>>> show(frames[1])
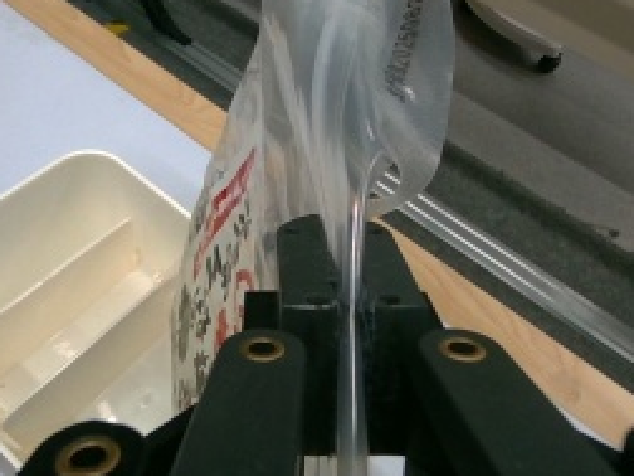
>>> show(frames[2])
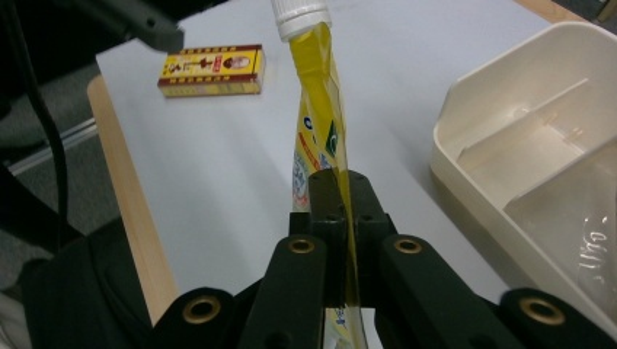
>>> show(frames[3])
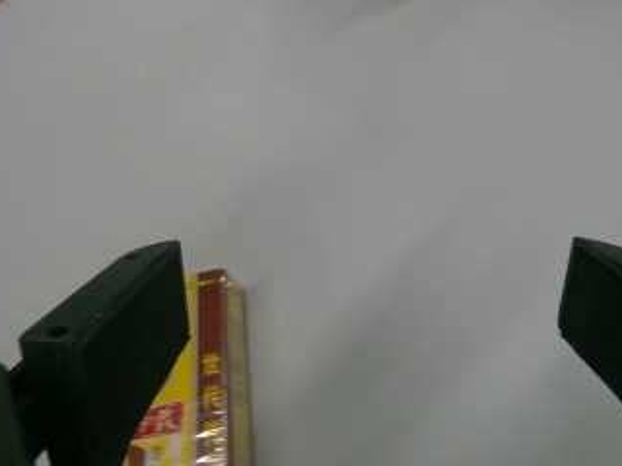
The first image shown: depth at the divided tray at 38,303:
11.8 inches.
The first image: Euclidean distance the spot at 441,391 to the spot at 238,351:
1.0 inches.
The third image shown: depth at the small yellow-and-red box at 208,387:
5.6 inches.
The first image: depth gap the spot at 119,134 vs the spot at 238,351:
14.7 inches.
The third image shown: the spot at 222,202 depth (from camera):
8.1 inches.
